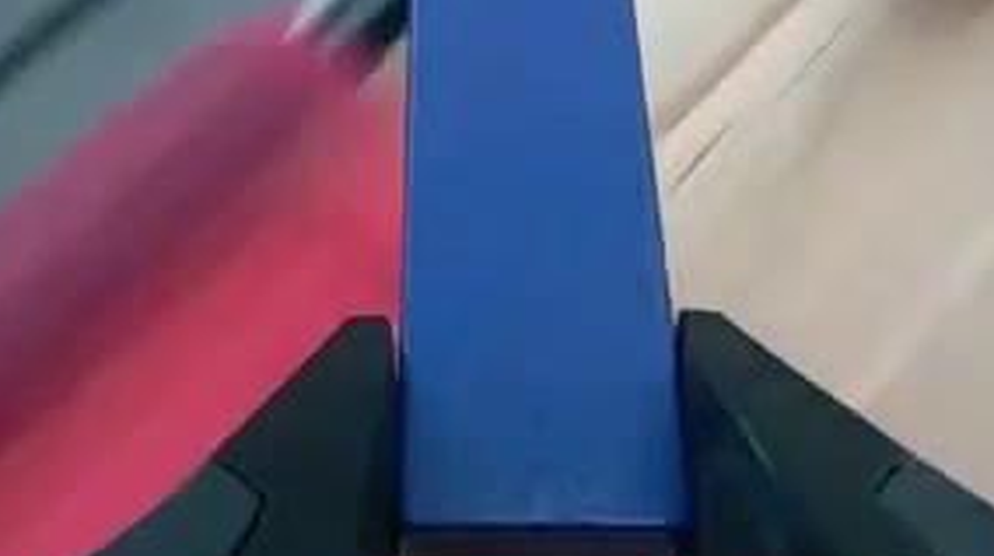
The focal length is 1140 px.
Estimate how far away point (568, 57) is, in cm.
11.9
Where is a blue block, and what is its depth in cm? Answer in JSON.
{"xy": [540, 487], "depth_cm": 9.3}
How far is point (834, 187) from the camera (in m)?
0.295
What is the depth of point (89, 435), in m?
0.324
